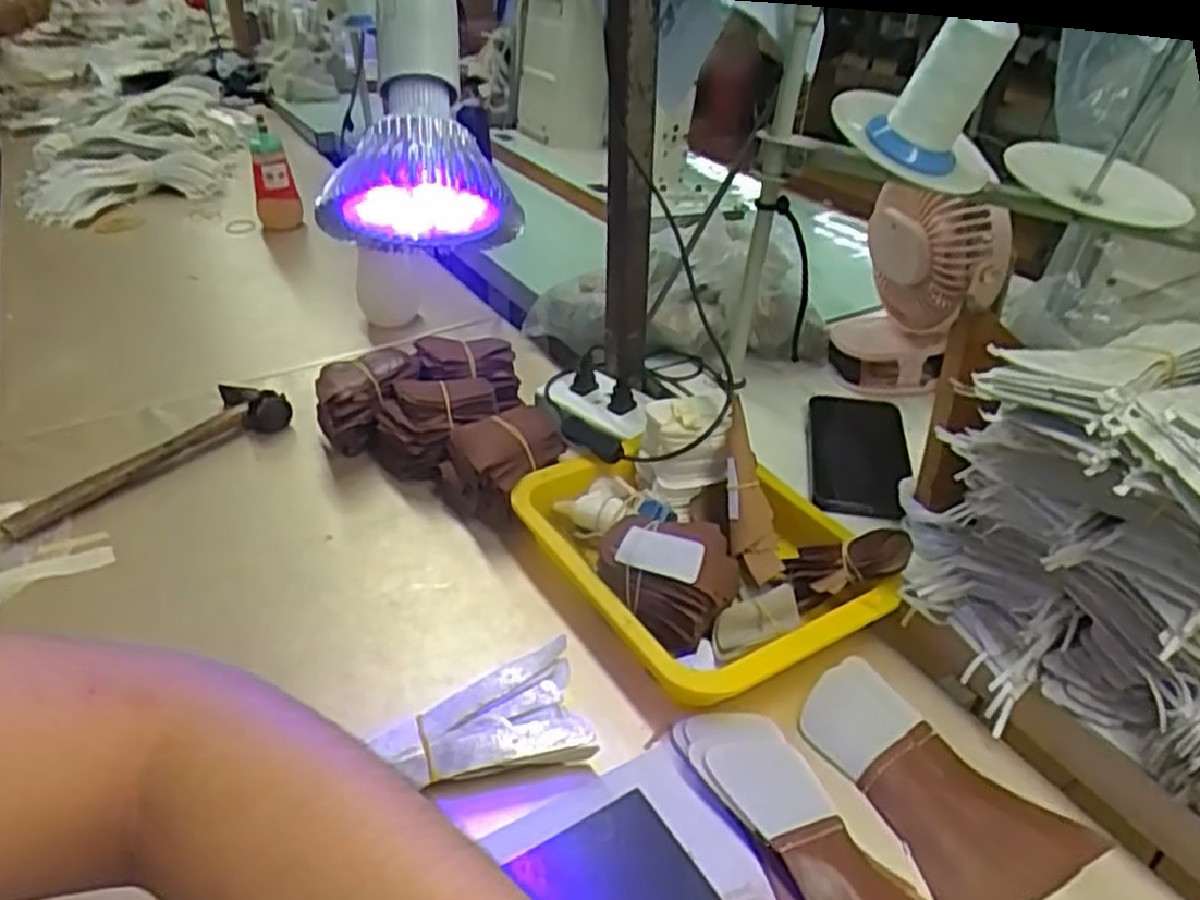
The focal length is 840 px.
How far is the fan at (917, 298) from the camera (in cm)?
78.4
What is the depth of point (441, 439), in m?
0.72
